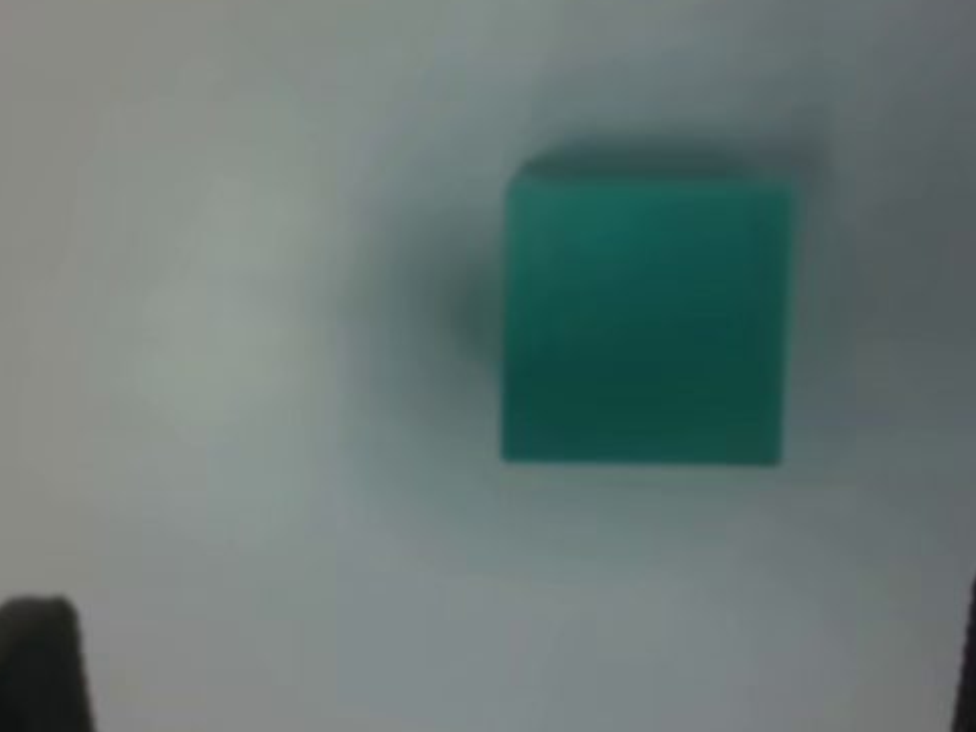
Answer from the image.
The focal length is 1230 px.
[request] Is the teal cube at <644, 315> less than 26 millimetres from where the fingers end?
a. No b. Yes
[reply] a
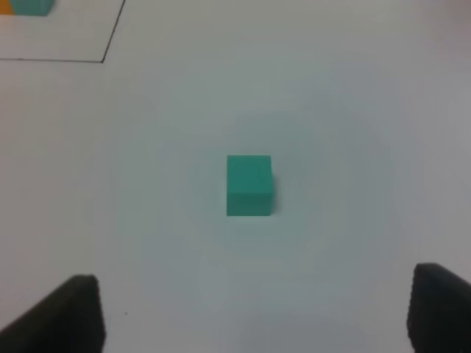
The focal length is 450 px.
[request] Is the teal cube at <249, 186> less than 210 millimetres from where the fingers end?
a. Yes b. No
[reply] b
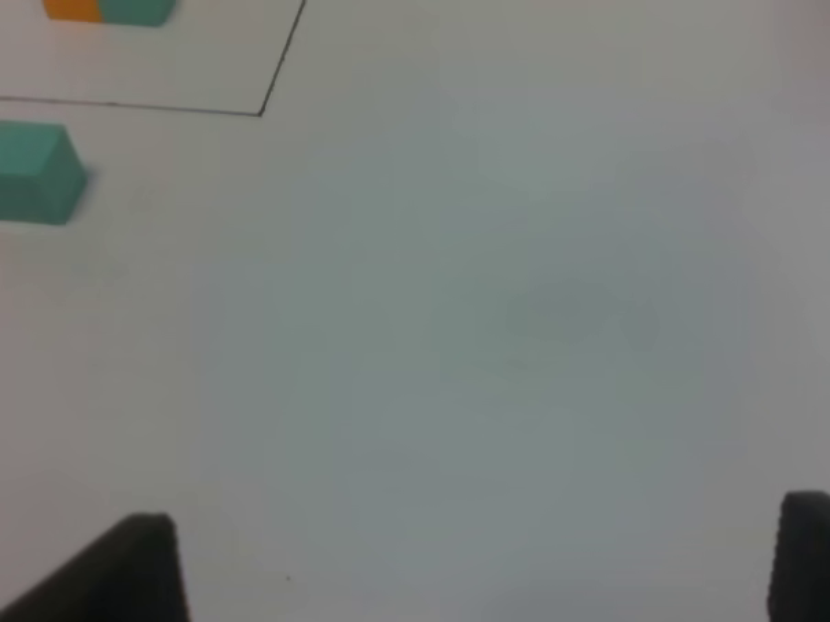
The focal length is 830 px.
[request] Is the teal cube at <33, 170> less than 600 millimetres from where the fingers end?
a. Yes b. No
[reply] a
